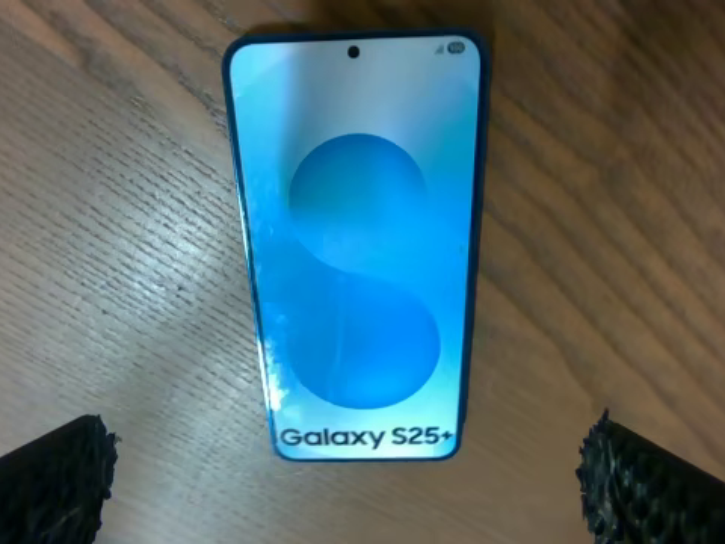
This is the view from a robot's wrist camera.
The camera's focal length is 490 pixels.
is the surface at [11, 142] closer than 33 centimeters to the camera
Yes

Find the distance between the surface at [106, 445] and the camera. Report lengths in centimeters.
9.4 centimeters

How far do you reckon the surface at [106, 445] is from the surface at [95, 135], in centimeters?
10.1 centimeters

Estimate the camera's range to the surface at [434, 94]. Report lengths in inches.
5.6 inches

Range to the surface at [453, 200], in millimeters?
154 millimeters

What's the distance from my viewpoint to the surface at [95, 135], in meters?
0.151 meters

